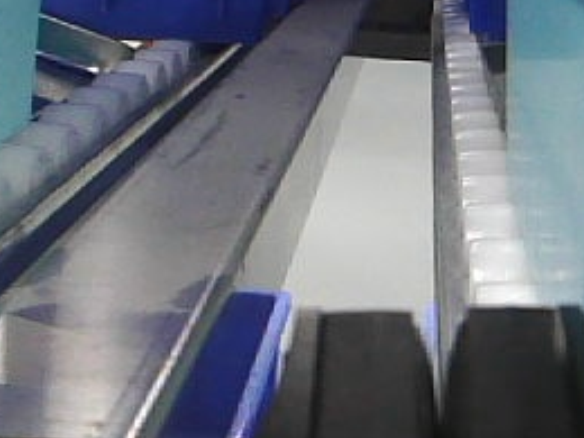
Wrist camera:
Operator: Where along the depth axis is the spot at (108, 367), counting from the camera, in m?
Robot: Approximately 0.269 metres
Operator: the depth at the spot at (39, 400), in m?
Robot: Approximately 0.256 metres
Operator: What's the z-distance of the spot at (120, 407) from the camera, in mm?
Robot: Approximately 253 millimetres
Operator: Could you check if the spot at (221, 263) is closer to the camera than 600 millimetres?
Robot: Yes
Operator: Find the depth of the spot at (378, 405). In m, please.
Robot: Approximately 0.098 metres
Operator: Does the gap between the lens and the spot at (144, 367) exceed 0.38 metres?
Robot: No
